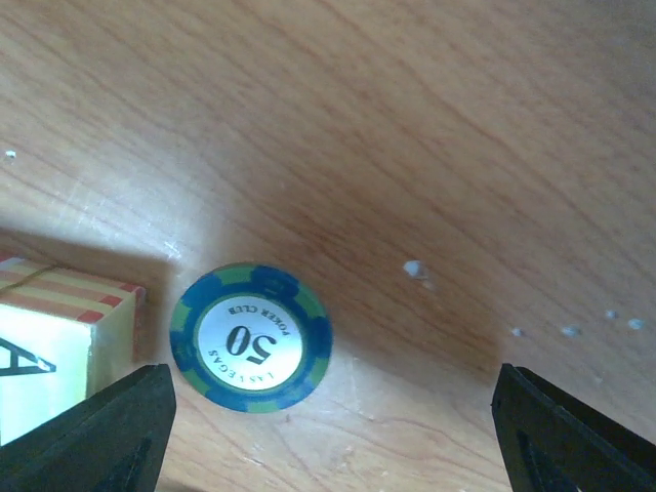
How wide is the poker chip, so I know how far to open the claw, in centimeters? I'd put it at 4.0cm.
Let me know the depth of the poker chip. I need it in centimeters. Around 9.7cm.
